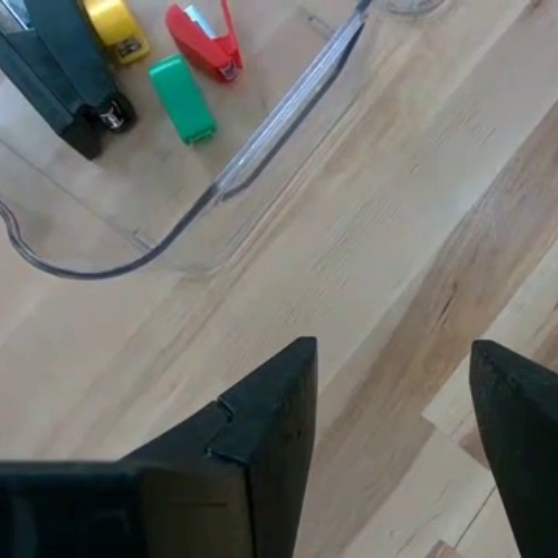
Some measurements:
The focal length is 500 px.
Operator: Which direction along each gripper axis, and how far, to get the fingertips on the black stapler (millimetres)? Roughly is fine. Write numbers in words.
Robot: Left one hundred fifty-two millimetres, up eighty-three millimetres, forward one hundred forty-nine millimetres
